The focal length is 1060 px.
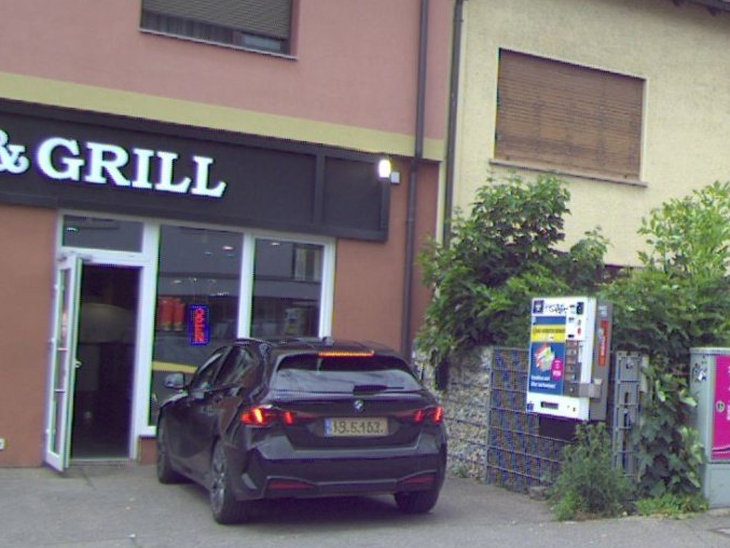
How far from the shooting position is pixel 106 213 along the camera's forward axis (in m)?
12.5

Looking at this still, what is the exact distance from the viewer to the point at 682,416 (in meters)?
9.10

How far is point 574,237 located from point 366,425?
21.9 ft

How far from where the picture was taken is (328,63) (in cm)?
1314

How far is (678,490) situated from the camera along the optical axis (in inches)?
348

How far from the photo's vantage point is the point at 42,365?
40.1 feet

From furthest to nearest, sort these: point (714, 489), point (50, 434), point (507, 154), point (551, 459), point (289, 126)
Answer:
point (507, 154)
point (289, 126)
point (50, 434)
point (551, 459)
point (714, 489)

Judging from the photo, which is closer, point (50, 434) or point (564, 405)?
point (564, 405)

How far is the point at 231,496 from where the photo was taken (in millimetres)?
8267

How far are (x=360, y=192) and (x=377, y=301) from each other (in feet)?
4.31

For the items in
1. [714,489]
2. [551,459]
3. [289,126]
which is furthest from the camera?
[289,126]

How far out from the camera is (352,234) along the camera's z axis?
13.3 metres

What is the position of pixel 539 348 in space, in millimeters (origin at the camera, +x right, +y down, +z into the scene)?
(1573, 646, 9431)

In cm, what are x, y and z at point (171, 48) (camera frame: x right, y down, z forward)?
(-208, -241, 1256)

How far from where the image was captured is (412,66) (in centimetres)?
1346

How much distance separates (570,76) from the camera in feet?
47.7

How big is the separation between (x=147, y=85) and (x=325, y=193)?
7.54 ft

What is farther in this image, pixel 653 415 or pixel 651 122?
pixel 651 122

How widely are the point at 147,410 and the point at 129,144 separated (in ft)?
9.38

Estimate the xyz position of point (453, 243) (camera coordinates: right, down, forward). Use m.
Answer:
(1.01, -0.33, 11.89)

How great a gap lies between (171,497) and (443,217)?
5.32 metres

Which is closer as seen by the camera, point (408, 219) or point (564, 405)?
point (564, 405)

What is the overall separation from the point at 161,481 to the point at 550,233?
4854 millimetres
